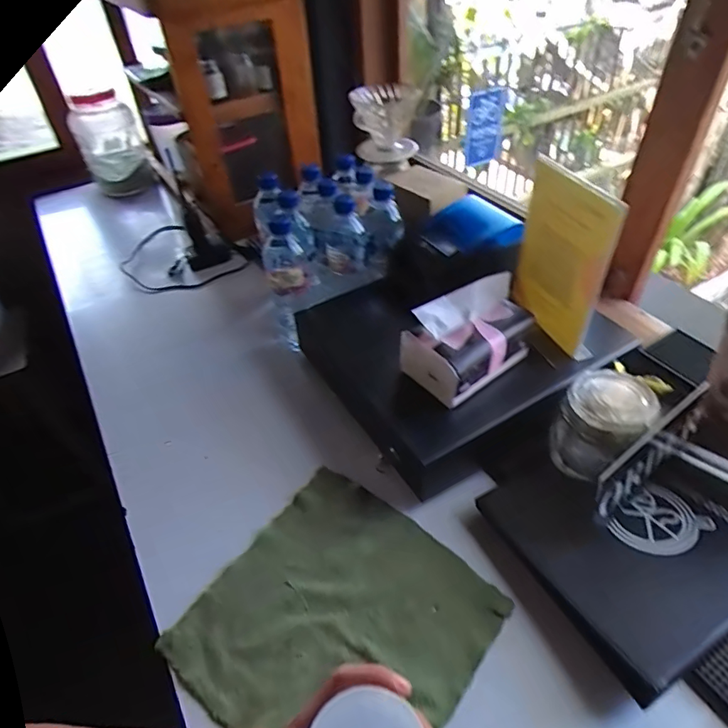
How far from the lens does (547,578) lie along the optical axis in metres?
0.517

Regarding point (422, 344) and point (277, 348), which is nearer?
point (422, 344)

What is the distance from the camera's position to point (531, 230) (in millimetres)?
684

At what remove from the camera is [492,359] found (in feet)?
1.928

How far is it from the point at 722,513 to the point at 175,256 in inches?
39.97

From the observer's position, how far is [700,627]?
449mm

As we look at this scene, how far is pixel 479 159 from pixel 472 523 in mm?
1893

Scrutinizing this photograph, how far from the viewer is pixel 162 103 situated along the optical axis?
1.015 meters

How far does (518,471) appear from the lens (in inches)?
24.31

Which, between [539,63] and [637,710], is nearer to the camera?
[637,710]

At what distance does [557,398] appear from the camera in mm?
610

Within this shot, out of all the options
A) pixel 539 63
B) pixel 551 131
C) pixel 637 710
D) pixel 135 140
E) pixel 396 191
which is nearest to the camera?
pixel 637 710

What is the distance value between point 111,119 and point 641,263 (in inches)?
45.89

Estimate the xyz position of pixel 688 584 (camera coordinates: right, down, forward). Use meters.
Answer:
(0.315, 0.214, 0.482)

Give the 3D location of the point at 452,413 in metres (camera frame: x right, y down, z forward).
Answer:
(0.107, 0.059, 0.596)

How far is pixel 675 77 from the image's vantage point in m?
0.611

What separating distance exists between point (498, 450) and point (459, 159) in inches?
77.38

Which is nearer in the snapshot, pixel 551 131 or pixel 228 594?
pixel 228 594

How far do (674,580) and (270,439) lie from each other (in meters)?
0.583

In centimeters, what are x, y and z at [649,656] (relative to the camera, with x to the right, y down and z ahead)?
(25.3, 25.9, 44.0)

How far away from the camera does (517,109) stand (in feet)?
7.327

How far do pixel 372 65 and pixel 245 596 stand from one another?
1147mm

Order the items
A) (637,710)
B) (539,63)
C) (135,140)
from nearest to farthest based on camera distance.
(637,710), (135,140), (539,63)
